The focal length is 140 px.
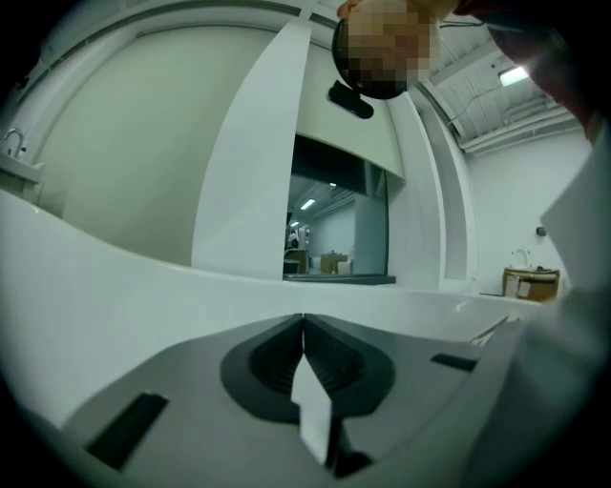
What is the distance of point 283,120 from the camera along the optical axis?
1.592 ft

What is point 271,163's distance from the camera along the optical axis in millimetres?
462

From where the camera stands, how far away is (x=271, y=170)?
0.460 meters

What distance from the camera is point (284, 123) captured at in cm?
48.6

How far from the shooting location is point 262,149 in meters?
0.447
